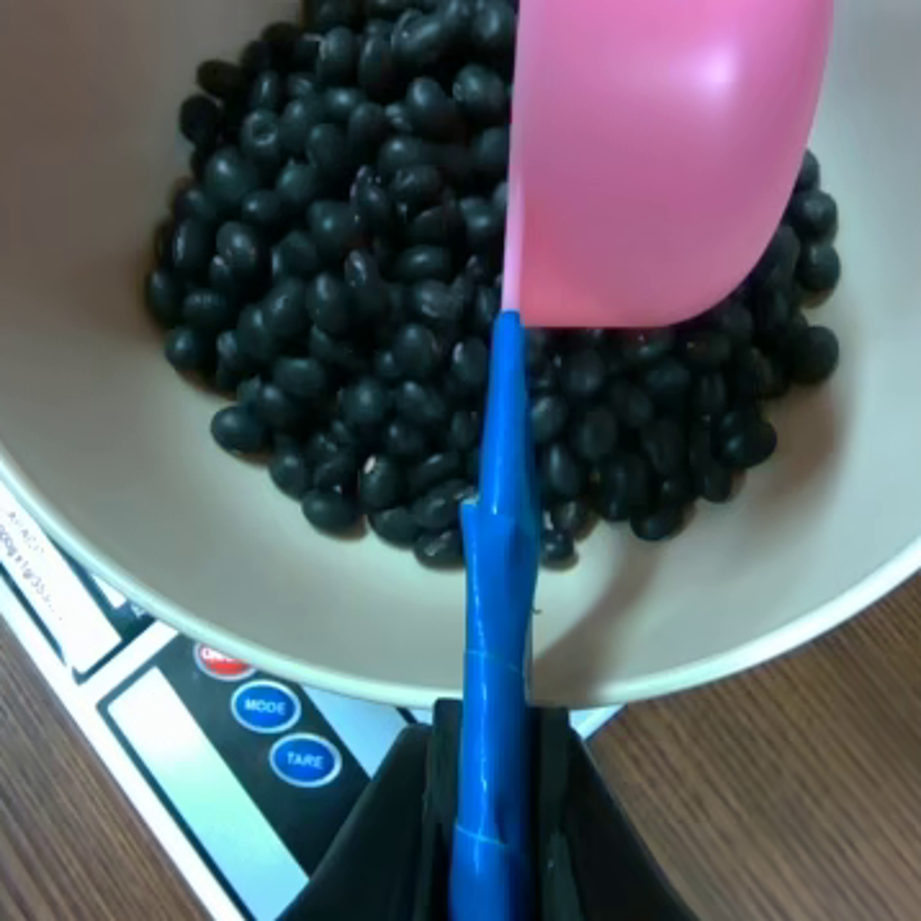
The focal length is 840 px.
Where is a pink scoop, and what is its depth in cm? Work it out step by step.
Pixel: (667, 86)
Edges: (513, 163), (798, 163)
Span in pixels = 798 - 513 = 285 px
Real span ~ 3.3 cm
Depth = focal length * real span / span in pixels = 840 * 3.3 / 285 = 9.7 cm
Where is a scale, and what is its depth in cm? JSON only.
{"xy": [237, 749], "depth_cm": 17.9}
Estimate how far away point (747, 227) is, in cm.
9.8
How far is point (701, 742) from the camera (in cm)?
19.4
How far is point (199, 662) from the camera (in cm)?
18.3
